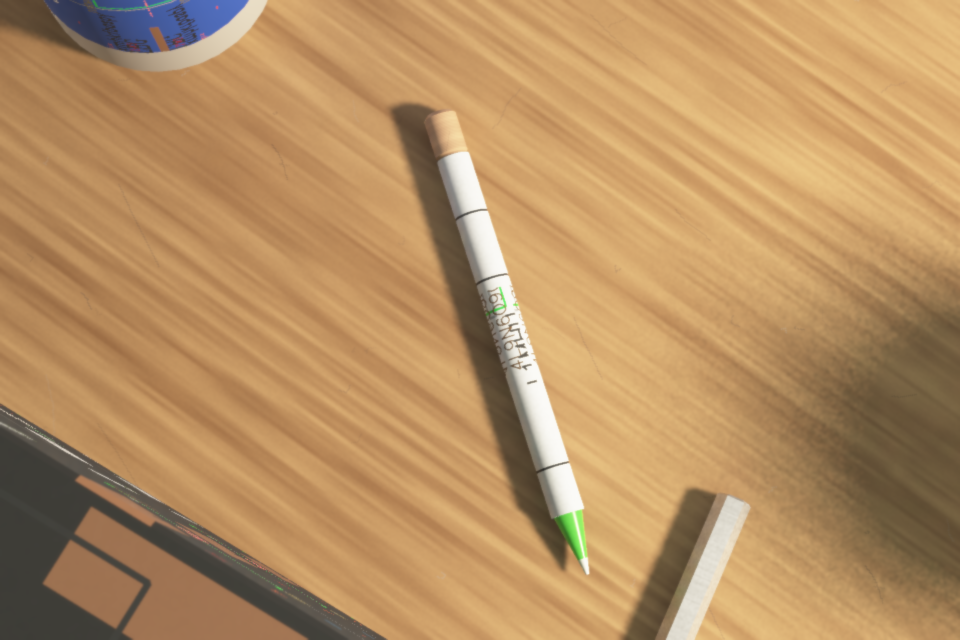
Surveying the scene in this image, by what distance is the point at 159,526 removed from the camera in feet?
0.79

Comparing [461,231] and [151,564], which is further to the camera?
[461,231]

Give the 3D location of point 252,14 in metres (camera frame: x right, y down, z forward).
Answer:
(-0.052, -0.070, 0.480)

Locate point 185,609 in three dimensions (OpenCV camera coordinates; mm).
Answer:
(-33, 33, 239)

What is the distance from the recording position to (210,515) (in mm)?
467

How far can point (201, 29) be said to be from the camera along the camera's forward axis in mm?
463

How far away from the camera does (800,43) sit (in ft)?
1.59

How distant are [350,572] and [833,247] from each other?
0.13 meters

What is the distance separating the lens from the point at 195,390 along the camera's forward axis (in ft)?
1.55

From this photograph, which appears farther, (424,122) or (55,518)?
(424,122)

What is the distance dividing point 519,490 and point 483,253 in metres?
0.05

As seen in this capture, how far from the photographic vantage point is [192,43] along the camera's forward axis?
18.44 inches

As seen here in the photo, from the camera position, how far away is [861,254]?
0.48 m

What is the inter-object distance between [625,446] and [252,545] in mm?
86

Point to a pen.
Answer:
(508, 329)

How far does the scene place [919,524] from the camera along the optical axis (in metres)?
0.47

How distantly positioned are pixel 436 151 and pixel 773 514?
111 millimetres
